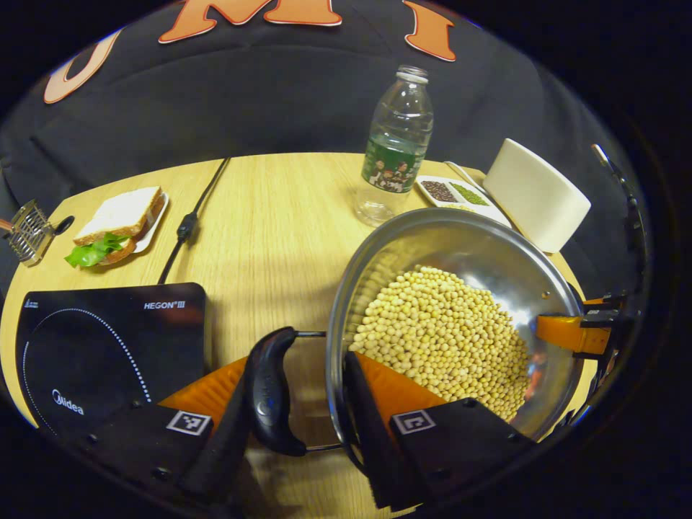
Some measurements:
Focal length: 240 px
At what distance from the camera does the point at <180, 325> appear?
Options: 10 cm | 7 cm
10 cm
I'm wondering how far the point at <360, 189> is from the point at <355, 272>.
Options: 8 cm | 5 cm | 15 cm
15 cm
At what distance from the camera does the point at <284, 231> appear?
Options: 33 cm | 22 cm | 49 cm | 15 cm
22 cm
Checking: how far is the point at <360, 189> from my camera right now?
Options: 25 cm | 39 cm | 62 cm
25 cm
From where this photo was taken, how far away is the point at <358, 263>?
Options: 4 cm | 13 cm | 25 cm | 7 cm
13 cm
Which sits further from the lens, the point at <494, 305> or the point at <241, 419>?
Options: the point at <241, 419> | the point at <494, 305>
the point at <494, 305>
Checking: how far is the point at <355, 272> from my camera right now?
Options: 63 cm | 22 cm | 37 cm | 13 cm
13 cm
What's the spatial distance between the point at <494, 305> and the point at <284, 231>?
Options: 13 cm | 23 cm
23 cm
